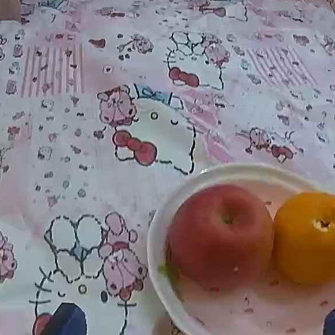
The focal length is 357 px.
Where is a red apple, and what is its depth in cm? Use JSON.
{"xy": [220, 235], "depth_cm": 25.5}
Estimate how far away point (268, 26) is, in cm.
55.1
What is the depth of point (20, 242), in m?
0.284
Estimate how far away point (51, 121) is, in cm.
36.3
